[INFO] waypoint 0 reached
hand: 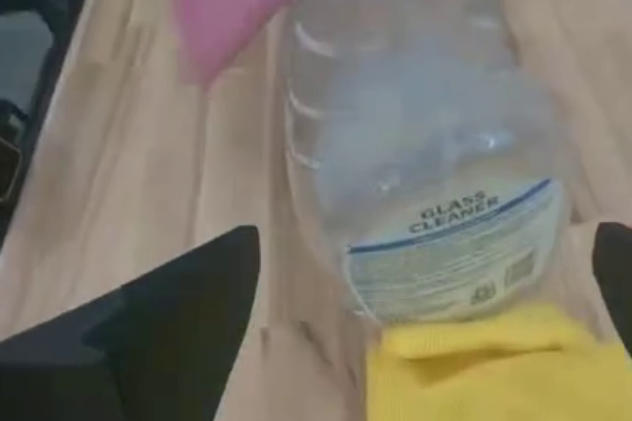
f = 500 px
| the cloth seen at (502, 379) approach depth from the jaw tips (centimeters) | 8.0 |
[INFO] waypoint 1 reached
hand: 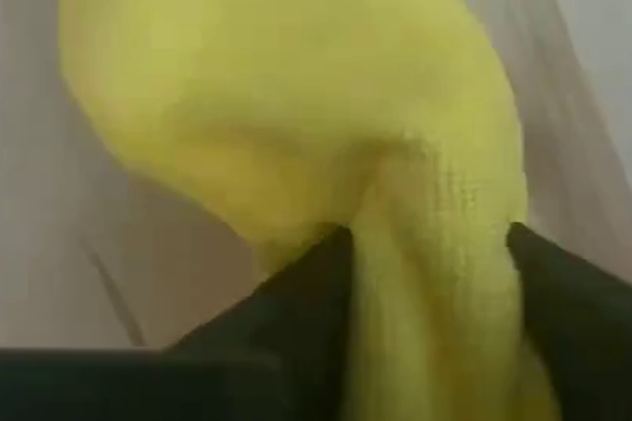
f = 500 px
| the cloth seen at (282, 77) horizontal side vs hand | left |
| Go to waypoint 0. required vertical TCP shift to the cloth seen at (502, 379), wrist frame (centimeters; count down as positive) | 11.8 |
